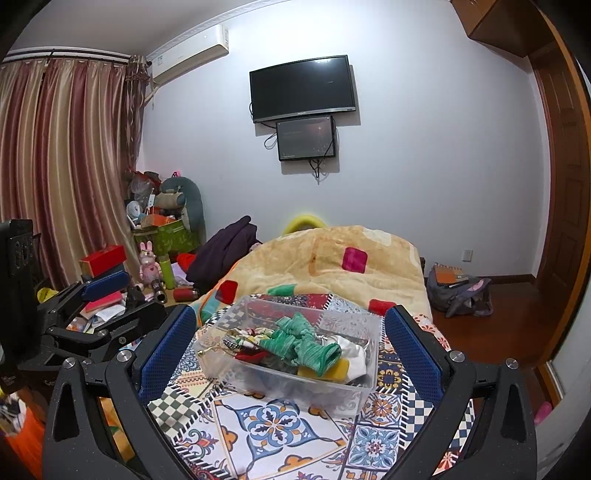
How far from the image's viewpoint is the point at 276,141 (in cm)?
153.7

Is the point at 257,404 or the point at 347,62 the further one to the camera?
the point at 347,62

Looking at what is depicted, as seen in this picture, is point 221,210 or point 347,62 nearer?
point 347,62

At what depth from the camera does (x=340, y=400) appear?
0.777 ft

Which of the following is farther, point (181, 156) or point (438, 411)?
point (181, 156)

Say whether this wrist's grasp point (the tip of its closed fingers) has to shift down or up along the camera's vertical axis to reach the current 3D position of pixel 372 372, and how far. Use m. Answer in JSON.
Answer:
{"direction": "down", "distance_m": 0.127}

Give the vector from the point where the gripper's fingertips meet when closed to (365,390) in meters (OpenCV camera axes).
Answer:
(0.089, 0.134, 0.089)

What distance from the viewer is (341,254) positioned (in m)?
0.792

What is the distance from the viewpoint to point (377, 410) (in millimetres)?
246

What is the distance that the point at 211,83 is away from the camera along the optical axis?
1496 millimetres

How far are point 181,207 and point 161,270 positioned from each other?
82.3 cm

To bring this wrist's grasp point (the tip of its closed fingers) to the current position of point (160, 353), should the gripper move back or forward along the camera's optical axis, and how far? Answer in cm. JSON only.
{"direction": "back", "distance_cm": 6.0}

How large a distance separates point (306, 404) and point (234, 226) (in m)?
0.983

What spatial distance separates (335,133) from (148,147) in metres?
1.842

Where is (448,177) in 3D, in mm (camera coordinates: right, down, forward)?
(1100, -469, 1245)

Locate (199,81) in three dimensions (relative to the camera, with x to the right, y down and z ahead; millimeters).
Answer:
(-785, -1442, 1513)

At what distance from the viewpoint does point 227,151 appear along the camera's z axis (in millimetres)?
1669

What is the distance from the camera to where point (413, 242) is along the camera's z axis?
1481 mm

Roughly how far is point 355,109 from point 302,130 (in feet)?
1.308

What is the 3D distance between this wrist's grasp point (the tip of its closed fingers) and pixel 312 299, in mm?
479

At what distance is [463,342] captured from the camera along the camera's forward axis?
35.35 inches

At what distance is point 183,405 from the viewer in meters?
0.255

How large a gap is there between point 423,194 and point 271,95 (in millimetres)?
1258

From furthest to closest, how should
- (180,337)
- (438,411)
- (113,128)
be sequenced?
(113,128)
(180,337)
(438,411)

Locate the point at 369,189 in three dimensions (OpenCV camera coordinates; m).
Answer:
(0.546, -0.381, 1.463)

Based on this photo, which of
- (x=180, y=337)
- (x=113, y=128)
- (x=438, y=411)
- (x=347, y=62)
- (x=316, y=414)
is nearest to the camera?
(x=438, y=411)

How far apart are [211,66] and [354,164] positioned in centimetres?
149.7
